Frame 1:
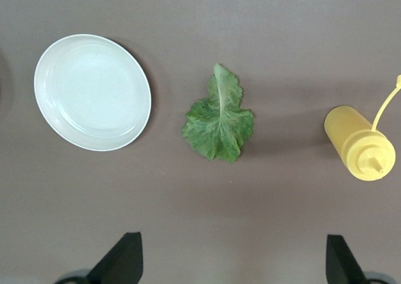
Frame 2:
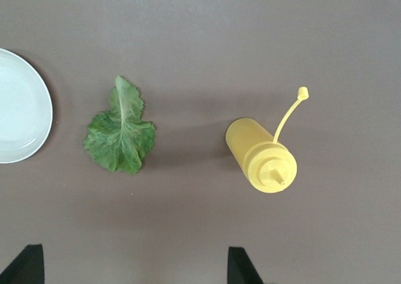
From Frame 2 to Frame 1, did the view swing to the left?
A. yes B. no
A
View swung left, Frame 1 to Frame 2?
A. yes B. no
B
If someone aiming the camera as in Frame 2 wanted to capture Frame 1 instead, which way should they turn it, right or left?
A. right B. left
B
